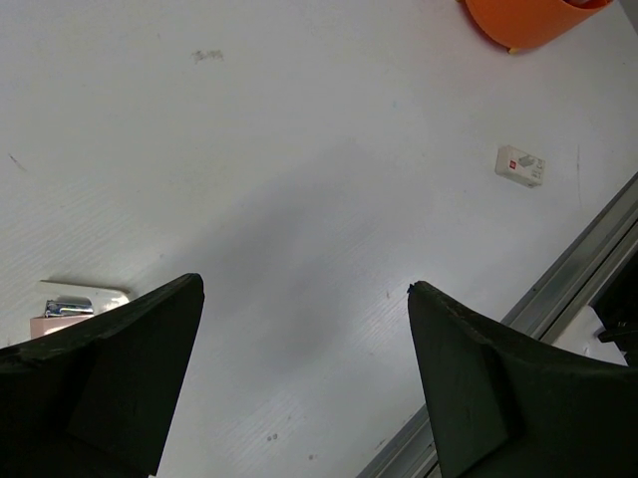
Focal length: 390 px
What is the longest dimension of the small white block at (516, 166)?
=> Around 2.3 inches
Does the small white block at (516, 166) have a width larger than 0.8 inches?
=> Yes
